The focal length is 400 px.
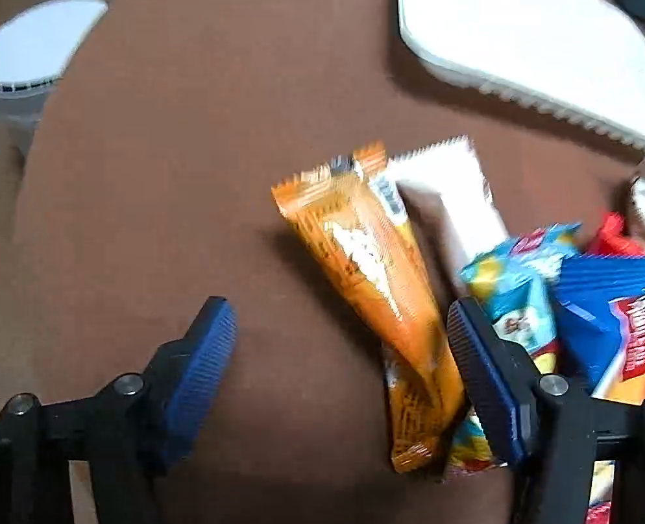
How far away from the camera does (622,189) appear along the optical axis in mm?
258

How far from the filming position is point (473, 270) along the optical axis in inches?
5.77

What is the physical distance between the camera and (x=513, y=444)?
6.9cm

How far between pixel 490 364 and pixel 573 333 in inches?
2.67

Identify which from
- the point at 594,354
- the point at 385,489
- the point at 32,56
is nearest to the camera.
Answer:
the point at 594,354

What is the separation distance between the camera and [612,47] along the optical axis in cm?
33.0

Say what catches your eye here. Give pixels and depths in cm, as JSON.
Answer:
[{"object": "orange packet", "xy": [387, 280], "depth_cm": 15.4}]

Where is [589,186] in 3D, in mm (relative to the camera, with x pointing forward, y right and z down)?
(254, 203, -51)

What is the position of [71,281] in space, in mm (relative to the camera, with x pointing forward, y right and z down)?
(174, -125, 14)

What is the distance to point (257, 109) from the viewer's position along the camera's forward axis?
23.0 cm

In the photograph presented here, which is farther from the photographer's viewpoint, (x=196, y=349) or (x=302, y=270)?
(x=302, y=270)

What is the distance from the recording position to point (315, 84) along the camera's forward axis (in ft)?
0.800

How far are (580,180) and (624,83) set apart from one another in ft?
0.615

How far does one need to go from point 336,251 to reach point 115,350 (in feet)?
0.374

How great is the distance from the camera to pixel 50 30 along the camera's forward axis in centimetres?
42.9

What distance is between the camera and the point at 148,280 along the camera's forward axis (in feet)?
0.607

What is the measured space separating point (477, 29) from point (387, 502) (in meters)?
0.347

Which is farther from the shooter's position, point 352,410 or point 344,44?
point 344,44
